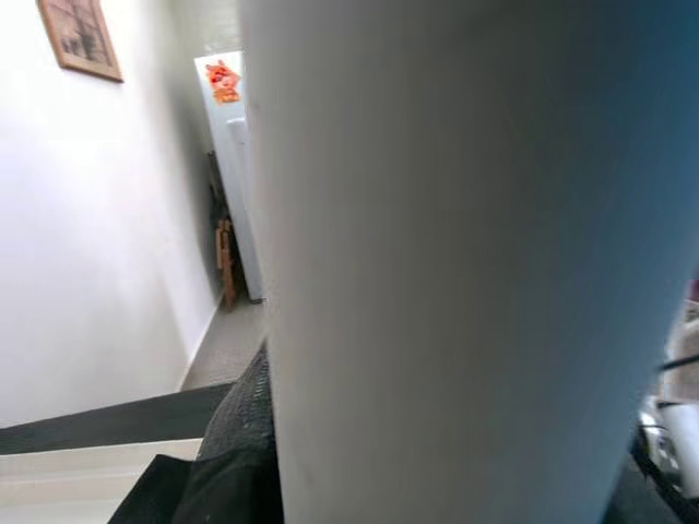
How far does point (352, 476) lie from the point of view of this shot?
6.4 cm
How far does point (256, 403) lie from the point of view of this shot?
7.2 cm
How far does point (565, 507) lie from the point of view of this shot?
6.2 cm
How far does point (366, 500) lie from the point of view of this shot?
6.5 cm
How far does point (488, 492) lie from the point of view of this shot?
6.1 cm
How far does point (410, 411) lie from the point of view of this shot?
5.7 cm
